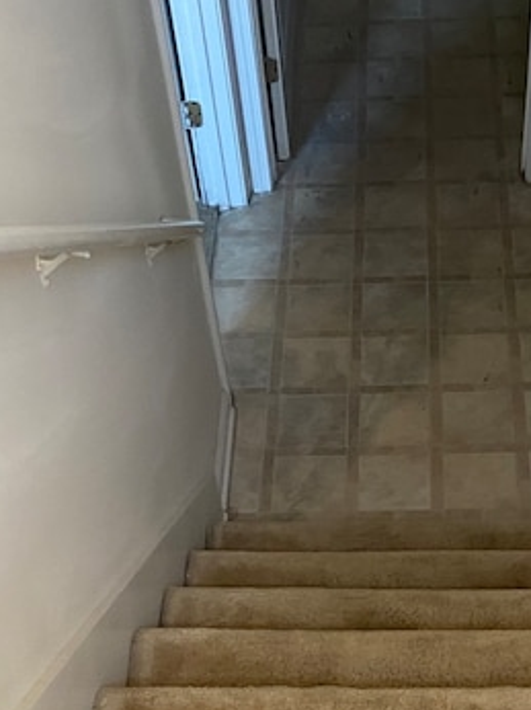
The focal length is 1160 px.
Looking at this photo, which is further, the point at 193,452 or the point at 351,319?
the point at 351,319

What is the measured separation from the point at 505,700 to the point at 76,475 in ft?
2.52

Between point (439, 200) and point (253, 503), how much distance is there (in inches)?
53.9

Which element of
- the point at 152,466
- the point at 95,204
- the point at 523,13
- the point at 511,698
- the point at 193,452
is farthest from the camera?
the point at 523,13

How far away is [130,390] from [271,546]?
0.81m

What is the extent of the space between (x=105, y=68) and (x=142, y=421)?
0.67 meters

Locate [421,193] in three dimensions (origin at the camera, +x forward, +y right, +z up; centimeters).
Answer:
(408, 54, 54)

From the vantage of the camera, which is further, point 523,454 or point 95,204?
point 523,454

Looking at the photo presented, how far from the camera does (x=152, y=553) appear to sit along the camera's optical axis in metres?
2.35

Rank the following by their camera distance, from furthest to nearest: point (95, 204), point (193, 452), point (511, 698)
point (193, 452), point (95, 204), point (511, 698)

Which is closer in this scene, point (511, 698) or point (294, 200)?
point (511, 698)

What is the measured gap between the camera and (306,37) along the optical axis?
476cm

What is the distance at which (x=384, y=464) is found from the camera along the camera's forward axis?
3325 millimetres

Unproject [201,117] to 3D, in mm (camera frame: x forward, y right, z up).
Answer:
(3852, -196, 737)

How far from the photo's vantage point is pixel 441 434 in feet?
11.1

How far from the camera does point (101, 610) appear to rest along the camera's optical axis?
6.30 ft

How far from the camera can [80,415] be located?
192cm

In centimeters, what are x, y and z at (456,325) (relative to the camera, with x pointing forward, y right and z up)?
(365, 60, 9)

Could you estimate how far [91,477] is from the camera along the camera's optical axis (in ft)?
6.46

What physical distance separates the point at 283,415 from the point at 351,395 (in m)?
0.22

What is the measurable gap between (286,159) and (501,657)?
2.61m

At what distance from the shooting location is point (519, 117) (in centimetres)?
429

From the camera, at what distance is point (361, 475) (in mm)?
3309
